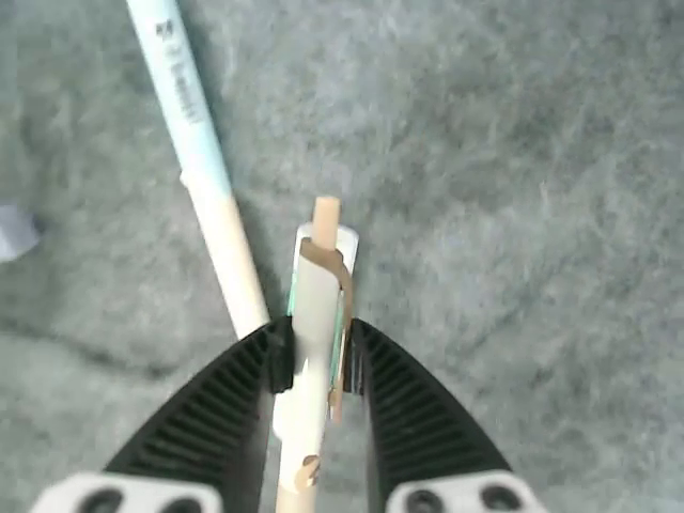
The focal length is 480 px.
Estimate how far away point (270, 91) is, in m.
0.147
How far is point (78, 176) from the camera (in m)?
0.159
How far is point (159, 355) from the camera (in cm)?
18.5
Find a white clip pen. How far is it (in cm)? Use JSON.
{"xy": [157, 21], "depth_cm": 13.1}
